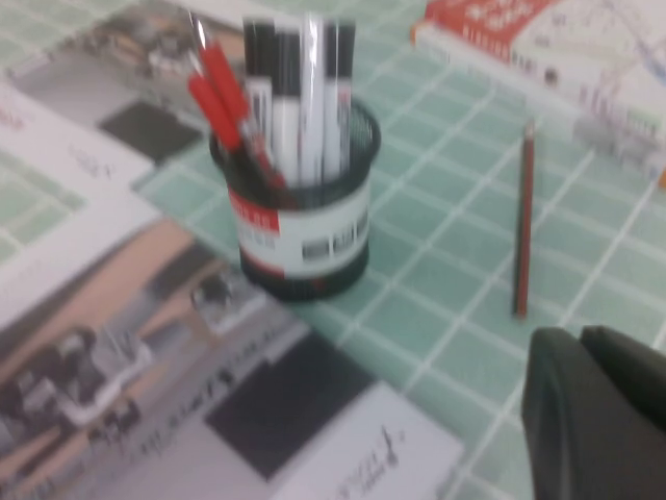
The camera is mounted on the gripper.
How far into the scene is point (x=61, y=393), counting from the camera?
About 33.1 cm.

Which is more close to camera, point (x=131, y=94) or point (x=285, y=127)?
It's point (x=285, y=127).

For point (x=466, y=282) and point (x=295, y=204), whose distance to the camera is larger?
The more distant is point (x=466, y=282).

How far does point (x=593, y=304) lie from the point of view of this shot?
Maybe 36.3 cm.

